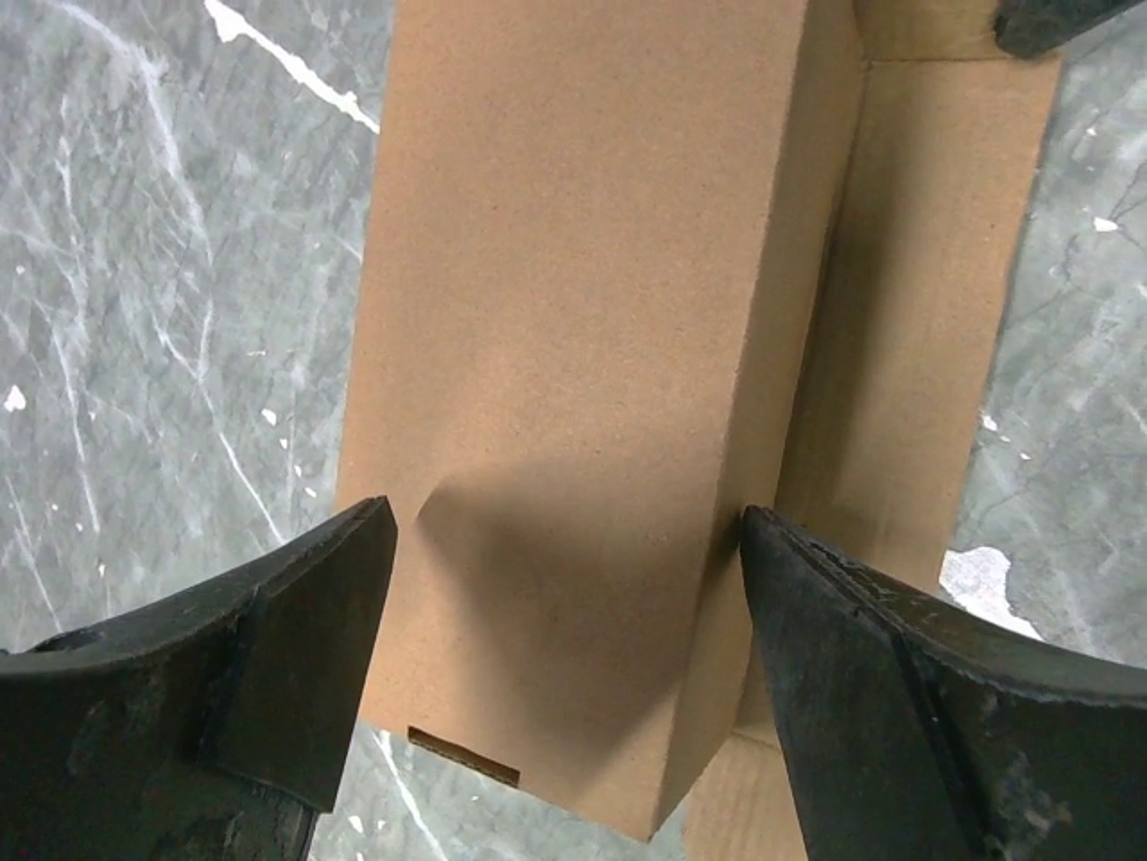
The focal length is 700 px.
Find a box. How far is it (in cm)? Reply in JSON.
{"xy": [612, 178], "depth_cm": 13.9}
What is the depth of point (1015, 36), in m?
0.144
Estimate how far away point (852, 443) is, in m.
0.174
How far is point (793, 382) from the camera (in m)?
0.171
